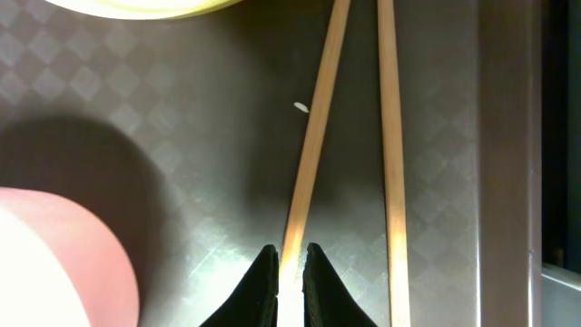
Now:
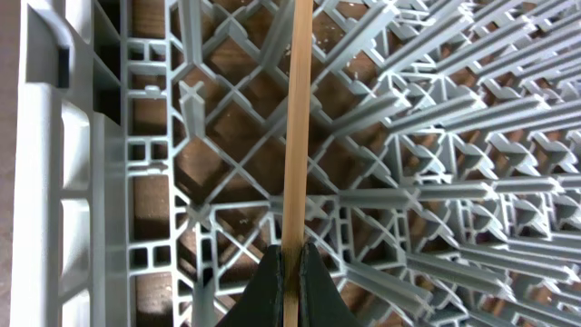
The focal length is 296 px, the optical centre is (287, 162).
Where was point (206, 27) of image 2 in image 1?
out of view
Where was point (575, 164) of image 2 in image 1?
out of view
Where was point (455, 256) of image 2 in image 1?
out of view
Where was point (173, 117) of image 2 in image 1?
out of view
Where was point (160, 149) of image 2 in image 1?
out of view
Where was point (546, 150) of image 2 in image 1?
out of view
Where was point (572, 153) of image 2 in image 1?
out of view
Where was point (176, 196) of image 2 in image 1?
out of view
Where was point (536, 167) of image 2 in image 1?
out of view
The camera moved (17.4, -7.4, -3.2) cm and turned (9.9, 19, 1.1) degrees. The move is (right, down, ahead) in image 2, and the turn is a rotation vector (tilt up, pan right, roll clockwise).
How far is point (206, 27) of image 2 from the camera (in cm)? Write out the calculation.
In image 1: out of view, so can't triangulate
Depth by eye ≈ 21.9 cm
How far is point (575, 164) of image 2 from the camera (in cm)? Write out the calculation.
In image 1: out of view, so can't triangulate
Depth by eye ≈ 29.2 cm
